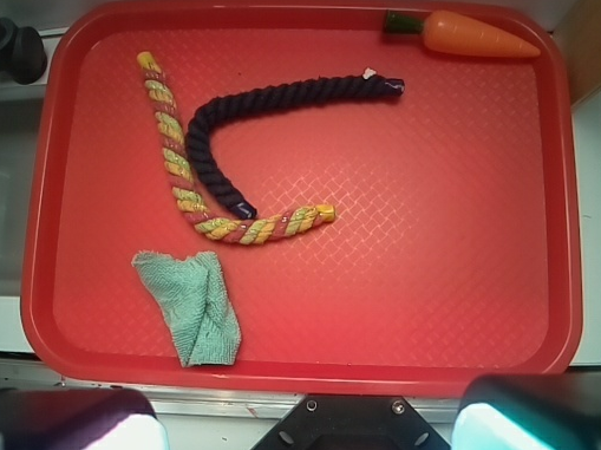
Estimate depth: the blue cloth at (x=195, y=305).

From where the picture was taken, the blue cloth at (x=195, y=305) is about 0.259 metres away.

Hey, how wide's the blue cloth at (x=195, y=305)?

The blue cloth at (x=195, y=305) is approximately 0.047 metres in width.

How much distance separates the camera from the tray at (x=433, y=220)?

The distance between the lens and the tray at (x=433, y=220) is 0.277 metres.

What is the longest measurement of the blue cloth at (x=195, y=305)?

A ruler laid along the blue cloth at (x=195, y=305) would read about 0.081 metres.

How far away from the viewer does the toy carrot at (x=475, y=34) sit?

In camera coordinates, the toy carrot at (x=475, y=34) has a depth of 0.275 metres.

